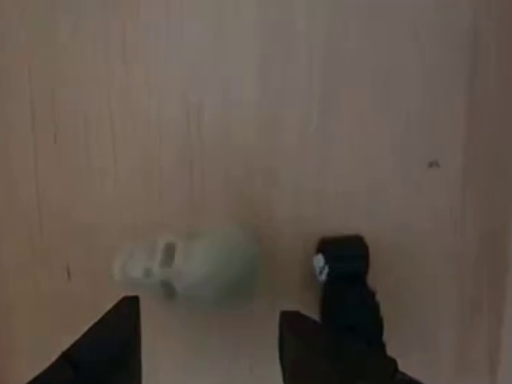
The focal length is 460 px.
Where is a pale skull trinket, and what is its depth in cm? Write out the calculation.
Position in the image: (186, 266)
Endpoints: (115, 274), (258, 263)
Span in pixels = √((258 - 115)² + (274 - 263)²) = 143 px
Real span ≈ 3.8 cm
Distance from the camera = focal length · real span / span in pixels = 460 · 3.8 / 143 = 12.2 cm
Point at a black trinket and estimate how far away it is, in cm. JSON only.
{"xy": [349, 285], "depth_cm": 11.4}
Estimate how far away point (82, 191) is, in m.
0.119
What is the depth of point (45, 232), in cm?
12.0
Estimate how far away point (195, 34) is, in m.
0.113
